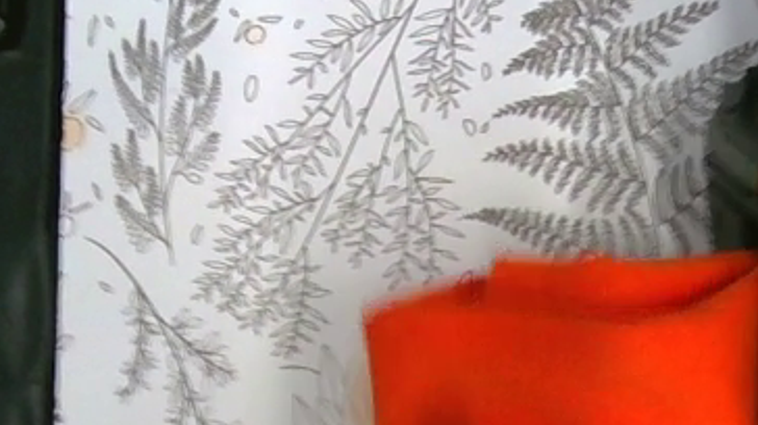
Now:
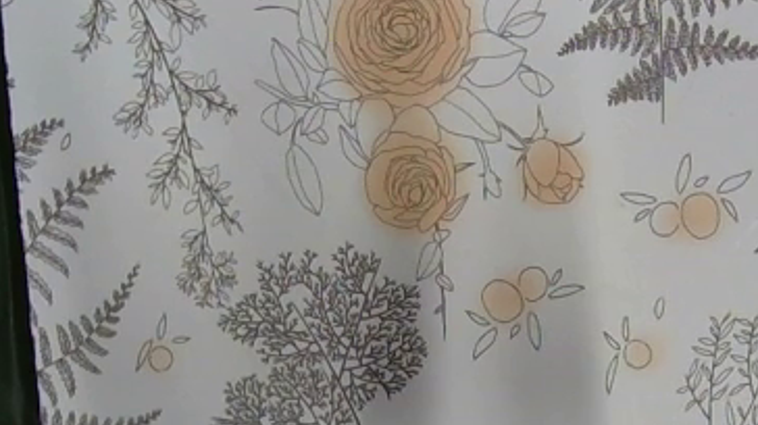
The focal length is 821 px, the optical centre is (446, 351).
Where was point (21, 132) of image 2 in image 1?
out of view
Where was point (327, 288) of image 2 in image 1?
out of view
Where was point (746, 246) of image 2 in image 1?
out of view
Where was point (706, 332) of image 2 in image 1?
out of view
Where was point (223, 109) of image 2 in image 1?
out of view
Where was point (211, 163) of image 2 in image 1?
out of view
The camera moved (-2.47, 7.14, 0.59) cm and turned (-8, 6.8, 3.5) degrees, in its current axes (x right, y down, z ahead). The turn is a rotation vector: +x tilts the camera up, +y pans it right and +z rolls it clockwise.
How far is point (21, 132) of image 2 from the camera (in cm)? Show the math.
In image 1: out of view, so can't triangulate
Depth by eye ~ 23.5 cm
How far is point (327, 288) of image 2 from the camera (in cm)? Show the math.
In image 1: out of view, so can't triangulate
Depth by eye ~ 23.8 cm
